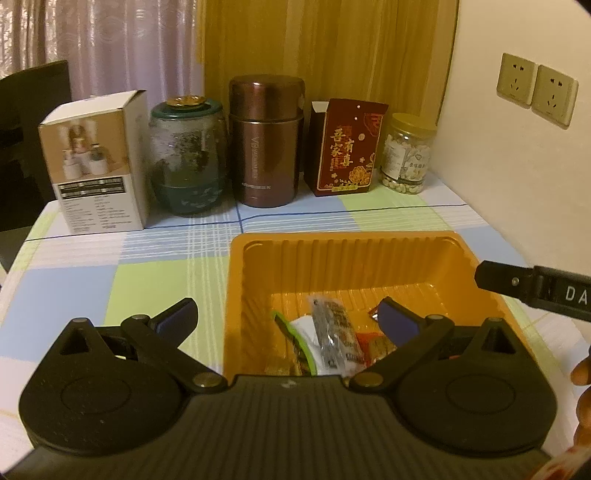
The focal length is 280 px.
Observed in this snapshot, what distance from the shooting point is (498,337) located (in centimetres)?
7.0

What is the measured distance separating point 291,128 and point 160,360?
0.36 m

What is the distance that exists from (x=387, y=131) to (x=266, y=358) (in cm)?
44.3

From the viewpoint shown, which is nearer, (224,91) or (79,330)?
(79,330)

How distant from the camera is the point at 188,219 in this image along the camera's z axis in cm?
38.9

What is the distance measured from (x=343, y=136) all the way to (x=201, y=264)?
0.906 ft

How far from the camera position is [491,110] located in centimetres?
38.6

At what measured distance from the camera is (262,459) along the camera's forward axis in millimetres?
37

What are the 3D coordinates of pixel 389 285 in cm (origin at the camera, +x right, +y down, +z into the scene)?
(12.0, 6.1, 31.1)

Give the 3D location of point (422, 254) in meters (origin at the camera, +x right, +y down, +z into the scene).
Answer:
(0.157, 0.025, 0.297)

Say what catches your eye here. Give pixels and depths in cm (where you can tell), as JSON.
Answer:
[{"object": "green glass jar", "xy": [188, 155]}, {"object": "white box", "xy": [96, 166], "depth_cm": 28.2}, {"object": "brown flask", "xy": [266, 140], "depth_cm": 36.9}, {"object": "orange plastic tray", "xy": [344, 240], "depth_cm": 27.9}, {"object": "red box", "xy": [347, 148], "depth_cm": 41.3}, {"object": "green-edged white packet", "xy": [296, 332], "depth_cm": 22.5}]

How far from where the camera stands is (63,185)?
280 mm

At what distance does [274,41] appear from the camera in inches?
14.14

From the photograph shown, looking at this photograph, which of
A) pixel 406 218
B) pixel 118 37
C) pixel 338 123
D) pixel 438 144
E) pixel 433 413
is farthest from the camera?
pixel 118 37

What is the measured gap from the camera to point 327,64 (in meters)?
0.41

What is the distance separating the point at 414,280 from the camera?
312mm

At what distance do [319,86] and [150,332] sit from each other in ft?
1.52

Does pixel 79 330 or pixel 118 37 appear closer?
pixel 79 330
